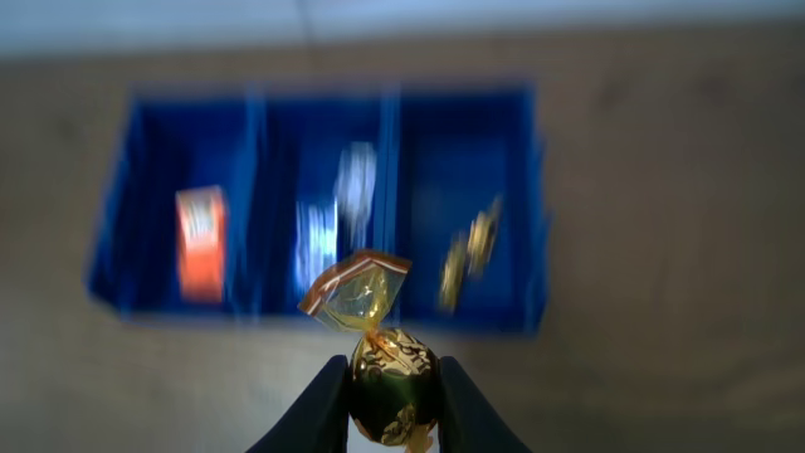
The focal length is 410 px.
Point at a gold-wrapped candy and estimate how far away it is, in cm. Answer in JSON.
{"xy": [347, 301], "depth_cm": 9.7}
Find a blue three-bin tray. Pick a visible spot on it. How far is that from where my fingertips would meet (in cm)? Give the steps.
Where the fingertips would meet: pixel (401, 357), depth ≈ 9.9 cm
Blue three-bin tray: pixel (258, 145), depth ≈ 29.4 cm
Ahead = object depth - fingertip depth = 29.4 - 9.9 = 19.5 cm
Right of the fingertips ≈ -10.2 cm
Down from the fingertips ≈ -9.1 cm
Distance = √(ahead² + right² + down²) = √(19.5² + (-10.2)² + (-9.1)²) = 23.8 cm
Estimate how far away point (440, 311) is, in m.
0.312
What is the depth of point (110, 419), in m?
0.319
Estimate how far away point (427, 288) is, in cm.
32.8
